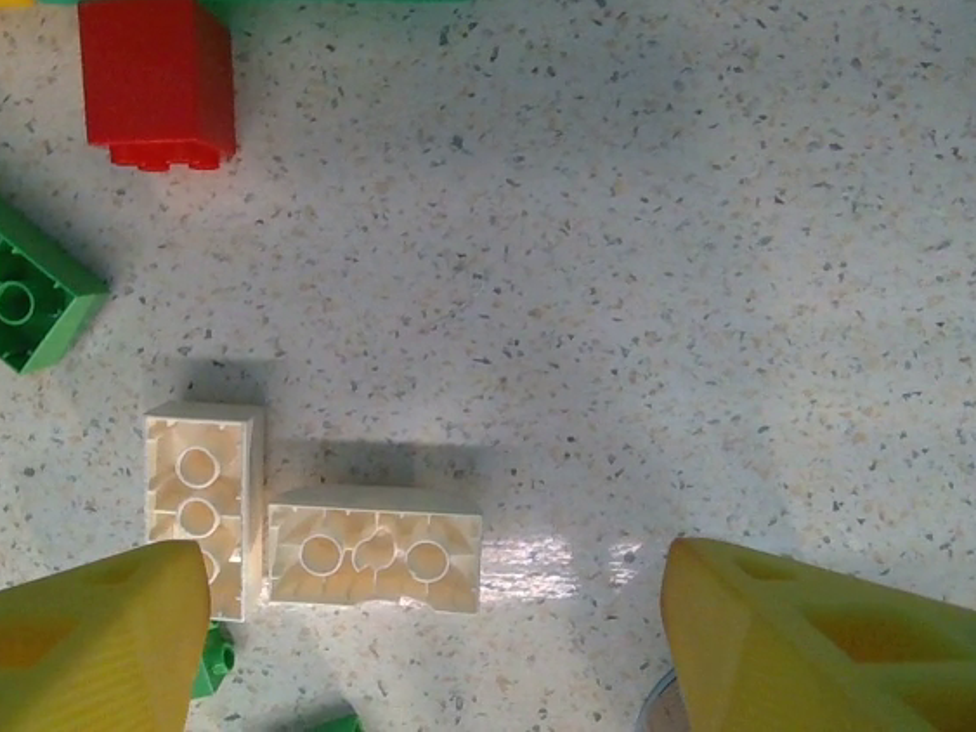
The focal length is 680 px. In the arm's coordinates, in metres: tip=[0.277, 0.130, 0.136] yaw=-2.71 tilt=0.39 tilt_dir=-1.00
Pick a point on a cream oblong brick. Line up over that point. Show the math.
Cream oblong brick: at (373, 550)
Spot straight below the gripper: (454, 401)
Error right in the image ~ -0.025 m
Error up in the image ~ -0.042 m
Image right, in the arm's axes = (cos(yaw), sin(yaw)) = (cos(-2.71), sin(-2.71)) = (-0.908, -0.418)
Image up, in the arm's axes = (-sin(yaw), cos(yaw)) = (0.418, -0.908)
Move = error right * image right + error up * image up = -0.025 * (-0.908, -0.418) + (-0.042) * (0.418, -0.908) = (0.005, 0.049) m
Goal = tip + move = (0.277, 0.130) + (0.005, 0.049) = (0.282, 0.179) m
Distance to move = sqrt(0.005**2 + 0.049**2) = 0.049 m
Lined up to begin with (within 0.02 m)? 0.049 >= 0.02, so no
